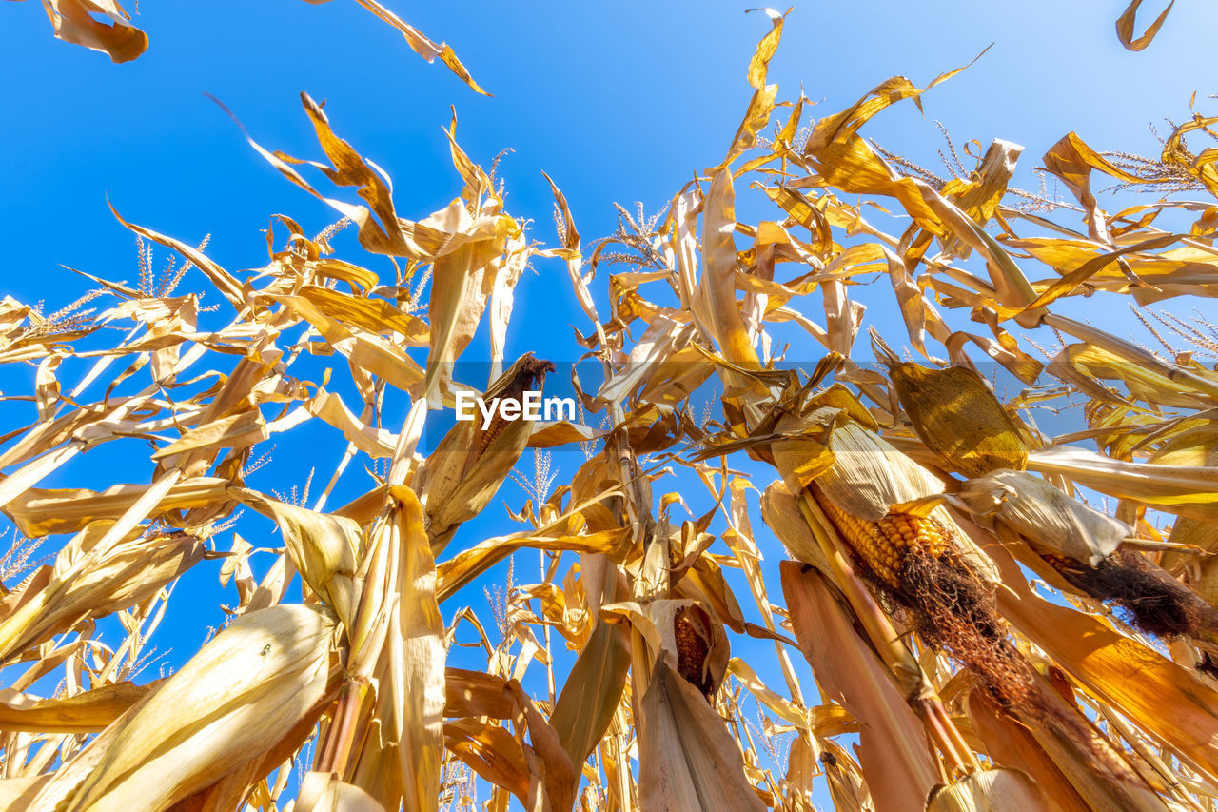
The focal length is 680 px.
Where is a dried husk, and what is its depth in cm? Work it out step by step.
Location: (1045, 515)
Endpoints: (965, 483), (1118, 545)
Apparent size = sqrt((1118 - 965)^2 + (545 - 483)^2) = 165 px
Real size: about 12.8 cm
Distance = focal length * real size / apparent size = 680 * 12.8 / 165 = 52.8 cm
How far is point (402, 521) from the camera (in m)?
0.568
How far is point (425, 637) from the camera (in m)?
0.517
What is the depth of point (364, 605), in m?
0.487
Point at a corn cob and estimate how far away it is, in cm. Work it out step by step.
Location: (890, 538)
Endpoints: (821, 507), (949, 548)
Apparent size = sqrt((949 - 821)^2 + (548 - 507)^2) = 134 px
Real size: about 10.9 cm
Distance = focal length * real size / apparent size = 680 * 10.9 / 134 = 55.3 cm
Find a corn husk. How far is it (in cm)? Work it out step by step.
Location: (205, 716)
Endpoints: (37, 806), (331, 630)
Apparent size = sqrt((331 - 37)^2 + (806 - 630)^2) = 343 px
Real size: about 20.7 cm
Distance = focal length * real size / apparent size = 680 * 20.7 / 343 = 41.0 cm
